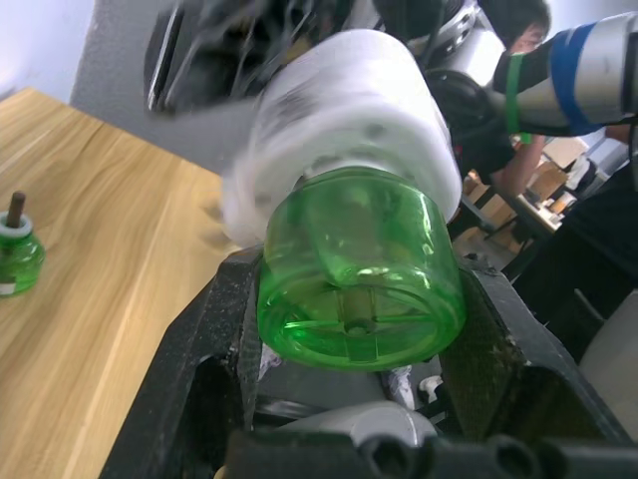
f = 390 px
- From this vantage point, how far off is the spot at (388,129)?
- about 88 mm
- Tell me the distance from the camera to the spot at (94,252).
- about 356 mm
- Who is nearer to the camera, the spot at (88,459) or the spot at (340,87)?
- the spot at (340,87)
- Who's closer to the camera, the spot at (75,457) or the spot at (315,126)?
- the spot at (315,126)
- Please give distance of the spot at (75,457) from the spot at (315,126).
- about 244 mm
